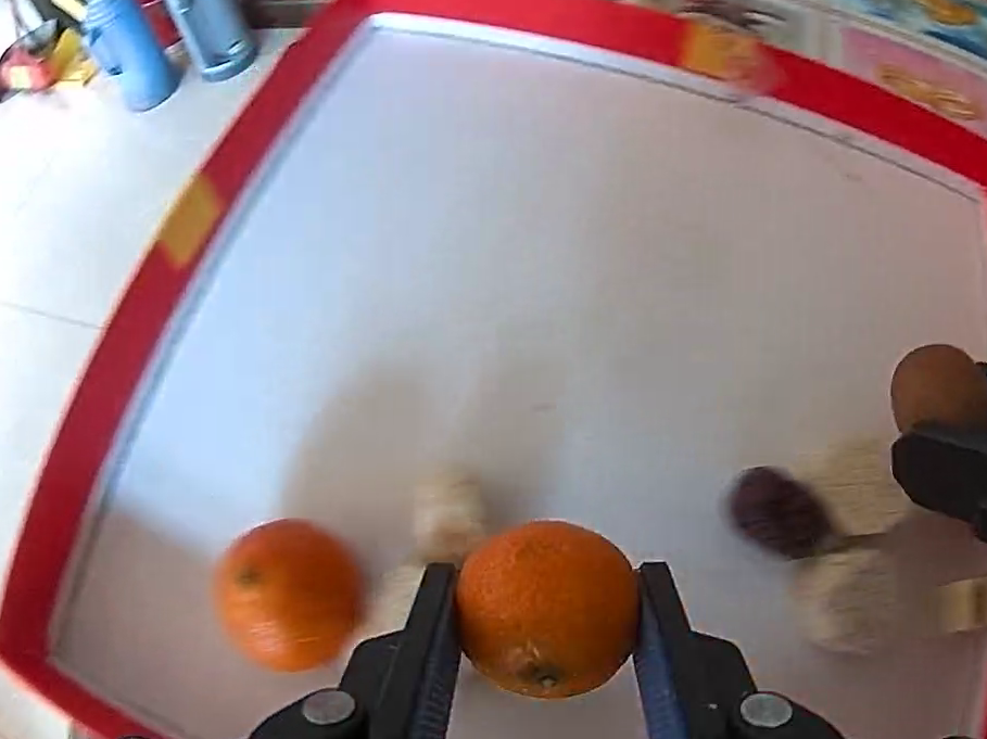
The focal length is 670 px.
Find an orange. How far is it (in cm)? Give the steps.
Position in the image: (546, 600)
Endpoints: (457, 609), (637, 609)
Span in pixels = 637 - 457 = 180 px
True span ≈ 2.9 cm
Depth = focal length · true span / span in pixels = 670 · 2.9 / 180 = 10.8 cm
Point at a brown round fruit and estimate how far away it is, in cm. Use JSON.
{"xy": [938, 384], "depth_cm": 12.1}
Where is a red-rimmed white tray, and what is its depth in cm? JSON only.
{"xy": [492, 232], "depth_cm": 19.1}
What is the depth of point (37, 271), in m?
1.112
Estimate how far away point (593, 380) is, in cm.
17.6
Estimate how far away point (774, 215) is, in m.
0.201
